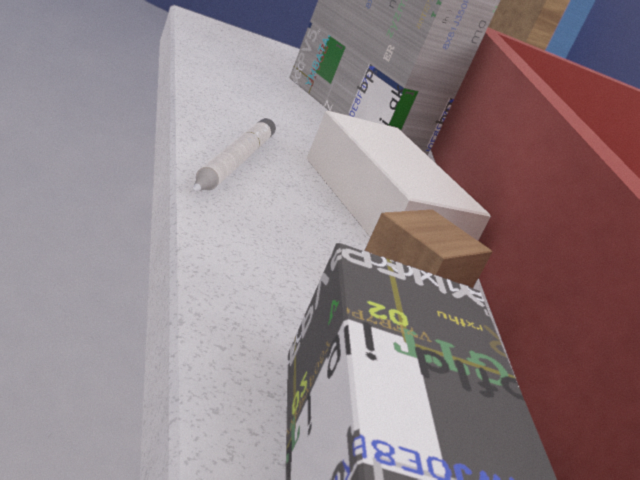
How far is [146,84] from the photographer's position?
8.812 ft

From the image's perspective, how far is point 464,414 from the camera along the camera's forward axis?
0.17m

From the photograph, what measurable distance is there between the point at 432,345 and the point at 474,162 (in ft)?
0.76

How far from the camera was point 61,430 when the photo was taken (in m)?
1.20

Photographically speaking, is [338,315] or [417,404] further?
[338,315]

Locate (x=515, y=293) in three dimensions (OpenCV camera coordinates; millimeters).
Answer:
(72, 20, 310)

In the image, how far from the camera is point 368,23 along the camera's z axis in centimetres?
47.0

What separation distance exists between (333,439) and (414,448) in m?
0.02

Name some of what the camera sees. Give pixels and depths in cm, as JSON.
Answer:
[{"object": "box", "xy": [387, 174], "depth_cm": 34.2}]

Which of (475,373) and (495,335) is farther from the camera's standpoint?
(495,335)

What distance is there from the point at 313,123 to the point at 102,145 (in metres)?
1.77

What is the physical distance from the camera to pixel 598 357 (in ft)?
0.78

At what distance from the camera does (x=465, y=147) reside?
436mm

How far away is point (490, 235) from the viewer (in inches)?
14.03

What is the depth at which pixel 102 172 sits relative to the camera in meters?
1.99

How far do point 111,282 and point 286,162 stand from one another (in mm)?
1260

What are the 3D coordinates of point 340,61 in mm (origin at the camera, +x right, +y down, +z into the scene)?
(12, -104, 488)

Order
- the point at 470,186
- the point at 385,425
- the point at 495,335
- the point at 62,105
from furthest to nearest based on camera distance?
the point at 62,105 → the point at 470,186 → the point at 495,335 → the point at 385,425
